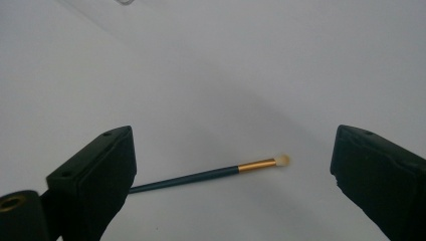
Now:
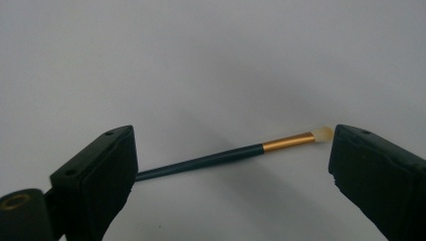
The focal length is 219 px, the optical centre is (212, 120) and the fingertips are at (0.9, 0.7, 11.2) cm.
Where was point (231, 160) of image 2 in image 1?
[215, 177]
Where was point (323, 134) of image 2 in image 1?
[282, 159]
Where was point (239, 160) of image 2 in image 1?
[220, 177]
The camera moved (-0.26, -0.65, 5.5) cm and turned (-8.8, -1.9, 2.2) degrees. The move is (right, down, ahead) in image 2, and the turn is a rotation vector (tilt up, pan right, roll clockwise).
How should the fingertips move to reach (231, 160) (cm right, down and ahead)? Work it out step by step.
In image 1: (215, 177)
Lens distortion: small
With the camera's turn undone = (215, 177) rotated by (8.8, 1.9, -2.2) degrees = (224, 142)
Parallax in y = 142 - 160 = -18 px
Pixels from centre = 142 - 120 = 22 px
Depth = (focal length * move down - pixels from centre * move ahead) / parallax = (219 * (-0.65) - 22 * 5.5) / (-18) = (-142.35 - 121) / (-18) = -263.35 / (-18) = 14.6 cm
Right of the camera = (x - centre x) * depth / focal length = (231 - 212) * 14.6 / 219 = 1.3 cm
Down from the camera = (y - centre y) * depth / focal length = (160 - 120) * 14.6 / 219 = 2.7 cm
Offset = (right, down, depth) - fingertips = (1.3, 2.7, 14.6) - (0.9, 0.7, 11.2) = (0.4, 2.0, 3.4) cm
If I closed now, would that point be between the fingertips? no
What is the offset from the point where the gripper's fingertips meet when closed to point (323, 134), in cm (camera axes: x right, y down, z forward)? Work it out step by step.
In image 1: (282, 159)
Lens distortion: small
With the camera's turn undone = (282, 159) rotated by (8.8, 1.9, -2.2) degrees = (290, 122)
Parallax in x = 290 - 323 = -33 px
Pixels from centre = 290 - 212 = 78 px
Depth = (focal length * move right - pixels from centre * move ahead) / parallax = (219 * (-0.26) - 78 * 5.5) / (-33) = (-56.94 - 429) / (-33) = -485.94 / (-33) = 14.7 cm
Right of the camera = (x - centre x) * depth / focal length = (323 - 212) * 14.7 / 219 = 7.5 cm
Down from the camera = (y - centre y) * depth / focal length = (134 - 120) * 14.7 / 219 = 0.9 cm
Offset = (right, down, depth) - fingertips = (7.5, 0.9, 14.7) - (0.9, 0.7, 11.2) = (6.6, 0.2, 3.5) cm
If I closed now, would that point be between the fingertips? no
